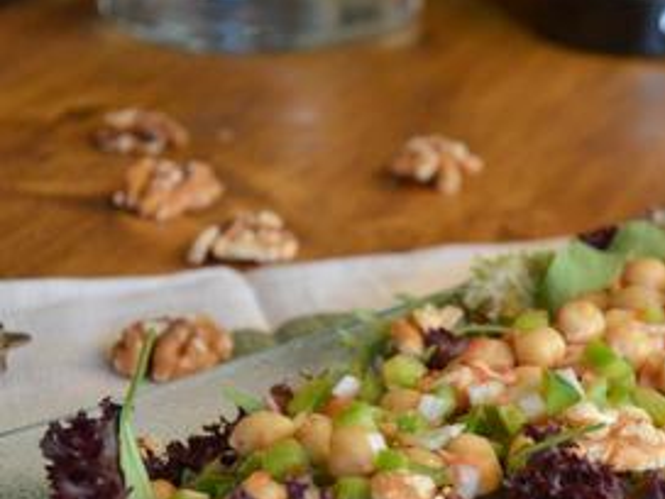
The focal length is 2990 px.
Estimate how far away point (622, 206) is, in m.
0.904
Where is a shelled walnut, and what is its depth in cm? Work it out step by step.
Location: (172, 346)
Edges: (111, 353), (233, 341)
Apparent size = √((233 − 111)² + (353 − 341)²) = 123 px
Actual size ≈ 3.2 cm
Depth = focal length × actual size / apparent size = 2990 × 3.2 / 123 = 77.8 cm
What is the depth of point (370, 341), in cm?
73.7
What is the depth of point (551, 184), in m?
0.920
